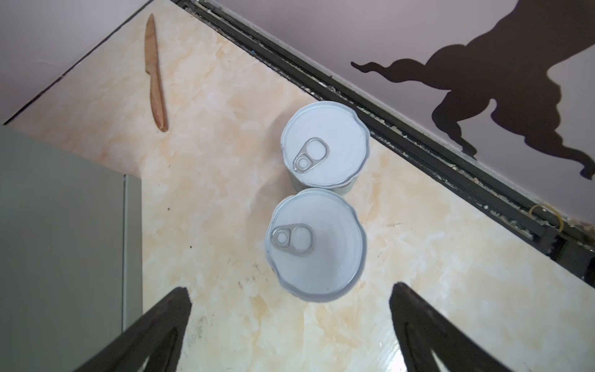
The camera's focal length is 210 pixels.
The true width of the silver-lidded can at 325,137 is 74 millimeters.
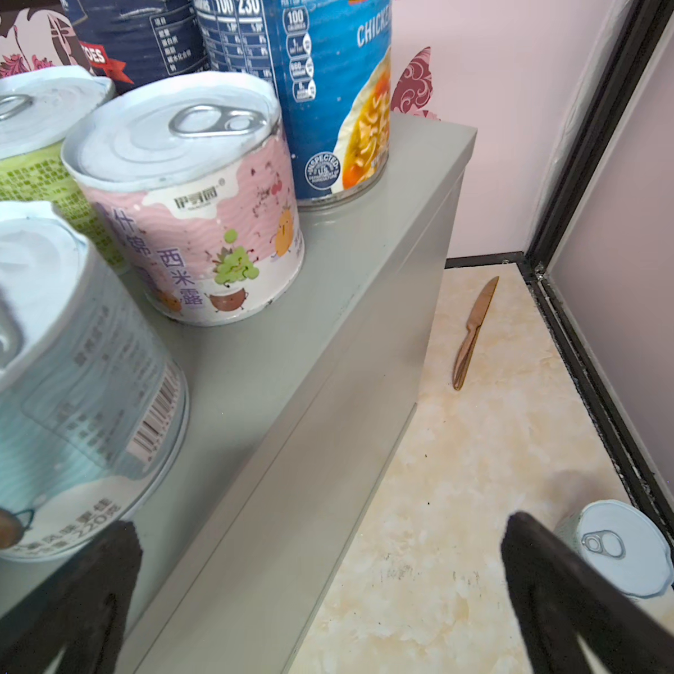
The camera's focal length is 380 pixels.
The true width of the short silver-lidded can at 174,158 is 65 millimeters.
